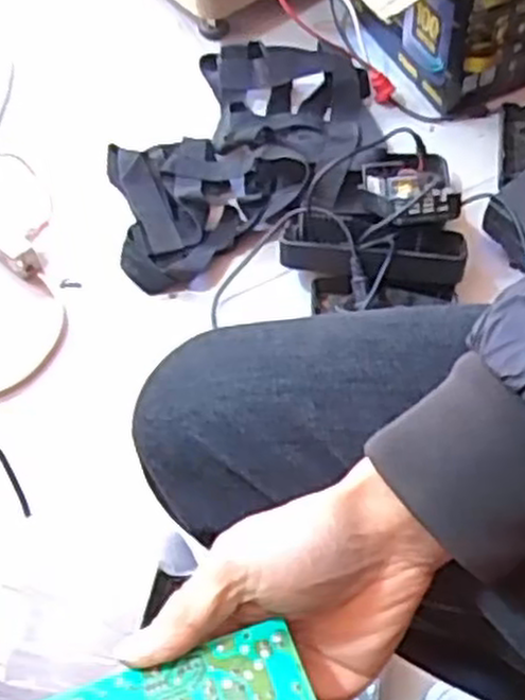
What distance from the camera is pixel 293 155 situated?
1020 mm

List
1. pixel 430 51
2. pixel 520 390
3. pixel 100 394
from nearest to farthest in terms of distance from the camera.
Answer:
pixel 520 390
pixel 100 394
pixel 430 51

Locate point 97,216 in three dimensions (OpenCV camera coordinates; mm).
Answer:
(-204, -165, 1060)

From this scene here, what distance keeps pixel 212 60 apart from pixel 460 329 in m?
0.869

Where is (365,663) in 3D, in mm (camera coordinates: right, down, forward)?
(47, 143, 374)

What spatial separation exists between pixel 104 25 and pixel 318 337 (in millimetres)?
1017

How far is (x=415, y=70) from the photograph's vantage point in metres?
1.147

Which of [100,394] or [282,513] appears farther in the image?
[100,394]

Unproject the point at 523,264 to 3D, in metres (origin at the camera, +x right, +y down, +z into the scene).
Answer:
(0.310, -0.101, 0.970)

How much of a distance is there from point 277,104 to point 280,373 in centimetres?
76.5

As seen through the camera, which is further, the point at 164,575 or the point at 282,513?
the point at 164,575

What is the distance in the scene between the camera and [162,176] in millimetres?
1025

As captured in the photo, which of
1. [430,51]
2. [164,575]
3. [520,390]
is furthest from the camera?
[430,51]

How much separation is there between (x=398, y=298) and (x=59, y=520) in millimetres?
443

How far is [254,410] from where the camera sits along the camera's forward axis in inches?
17.57

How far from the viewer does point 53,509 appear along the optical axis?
2.936ft

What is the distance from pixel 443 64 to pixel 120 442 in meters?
0.636

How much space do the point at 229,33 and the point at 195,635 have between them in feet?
3.401

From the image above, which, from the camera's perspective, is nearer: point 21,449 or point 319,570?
point 319,570

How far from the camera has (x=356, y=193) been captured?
1028 millimetres

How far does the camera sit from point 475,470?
0.354 metres

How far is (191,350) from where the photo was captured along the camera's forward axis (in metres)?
0.485

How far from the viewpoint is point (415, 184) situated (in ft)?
3.081
